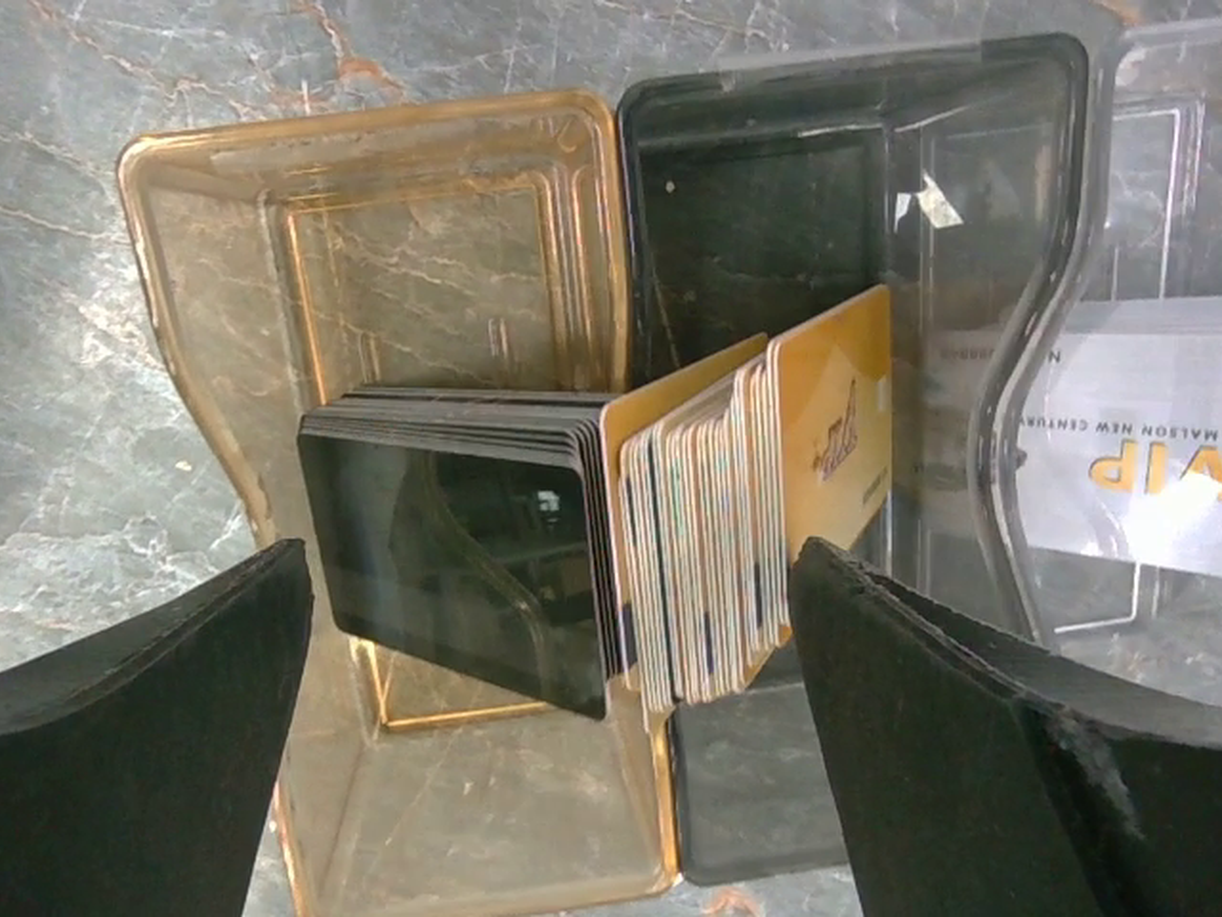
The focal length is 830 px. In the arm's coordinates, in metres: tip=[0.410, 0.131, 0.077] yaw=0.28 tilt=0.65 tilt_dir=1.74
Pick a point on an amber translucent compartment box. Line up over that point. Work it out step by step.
Amber translucent compartment box: at (379, 247)
Where the gripper would land: (547, 546)
Gap right in the picture: about -0.035 m
Gap up in the picture: about 0.054 m
Picture right, in the arm's axes = (cos(yaw), sin(yaw)) = (cos(0.28), sin(0.28)) = (0.961, 0.276)
Picture up, in the arm's axes = (-sin(yaw), cos(yaw)) = (-0.276, 0.961)
Move = gap right * picture right + gap up * picture up = -0.035 * (0.961, 0.276) + 0.054 * (-0.276, 0.961) = (-0.049, 0.042) m
Target = tip + move = (0.410, 0.131) + (-0.049, 0.042) = (0.361, 0.173) m
Length of the move = sqrt((-0.049)^2 + 0.042^2) = 0.065 m
Already lined up (within 0.02 m)? 0.065 >= 0.02, so no
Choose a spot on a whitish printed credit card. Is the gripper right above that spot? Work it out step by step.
Whitish printed credit card: at (1194, 440)
Where the gripper would land: (547, 546)
Gap right in the picture: about 0.142 m
Gap up in the picture: about 0.013 m
Picture right, in the arm's axes = (cos(yaw), sin(yaw)) = (cos(0.28), sin(0.28)) = (0.961, 0.276)
Picture up, in the arm's axes = (-sin(yaw), cos(yaw)) = (-0.276, 0.961)
Move = gap right * picture right + gap up * picture up = 0.142 * (0.961, 0.276) + 0.013 * (-0.276, 0.961) = (0.133, 0.052) m
Target = tip + move = (0.410, 0.131) + (0.133, 0.052) = (0.543, 0.183) m
Length of the move = sqrt(0.133^2 + 0.052^2) = 0.143 m
Lined up (within 0.02 m)? 0.143 >= 0.02, so no
